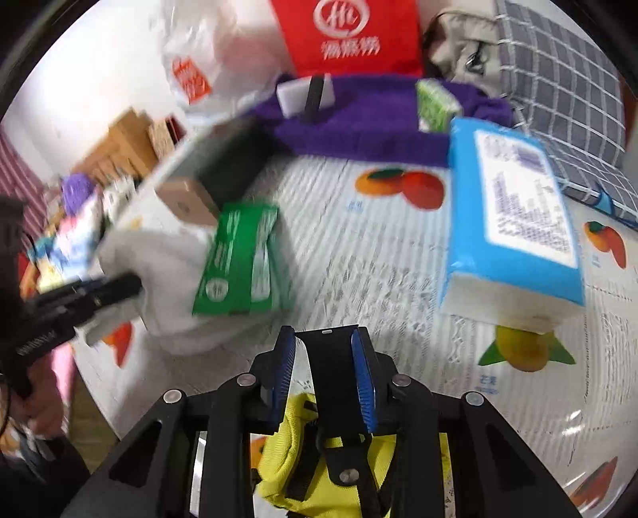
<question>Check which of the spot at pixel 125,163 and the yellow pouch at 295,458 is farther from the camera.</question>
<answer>It's the spot at pixel 125,163.</answer>
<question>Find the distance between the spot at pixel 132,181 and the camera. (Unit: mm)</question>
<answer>It's about 865 millimeters away.</answer>
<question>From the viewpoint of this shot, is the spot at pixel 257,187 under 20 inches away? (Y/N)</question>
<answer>Y.</answer>
